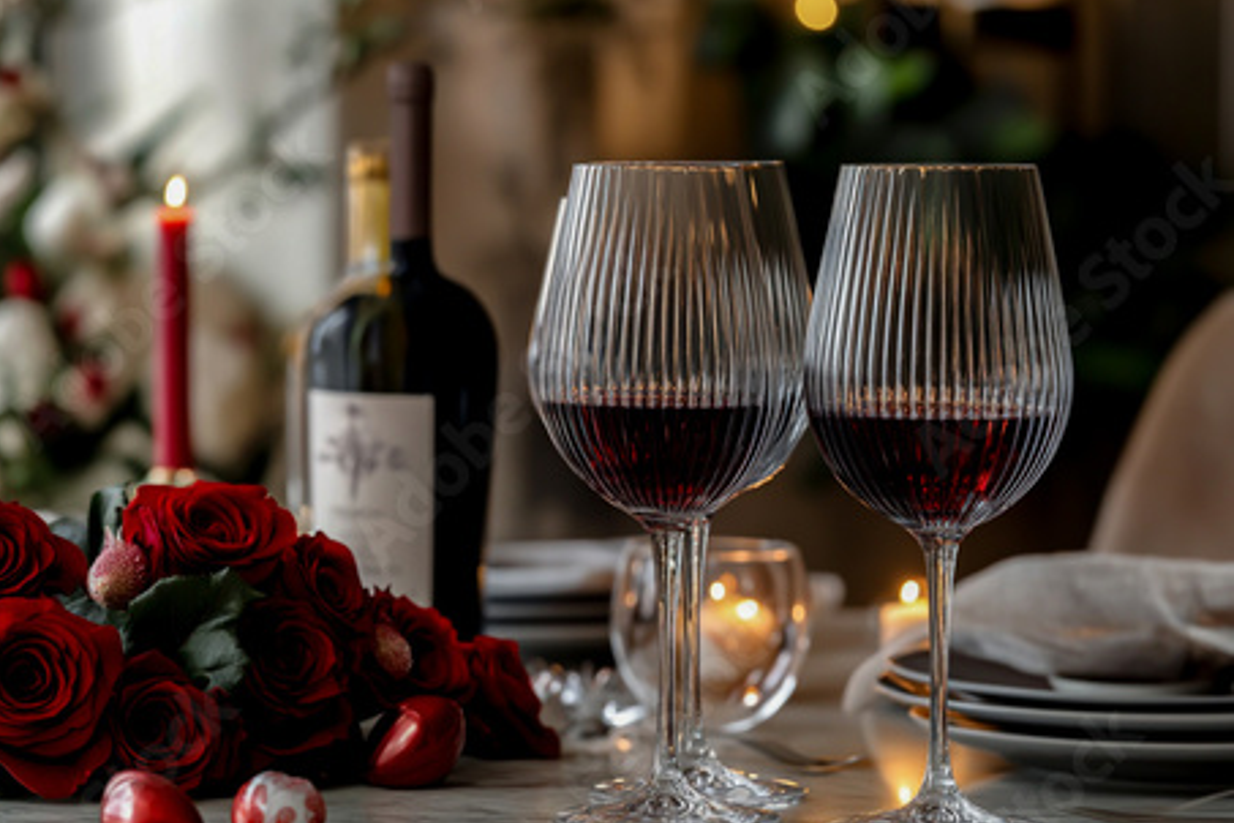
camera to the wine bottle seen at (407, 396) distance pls 1.58 m.
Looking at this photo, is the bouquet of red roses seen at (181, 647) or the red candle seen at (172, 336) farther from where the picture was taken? The red candle.
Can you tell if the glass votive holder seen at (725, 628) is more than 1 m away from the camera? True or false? True.
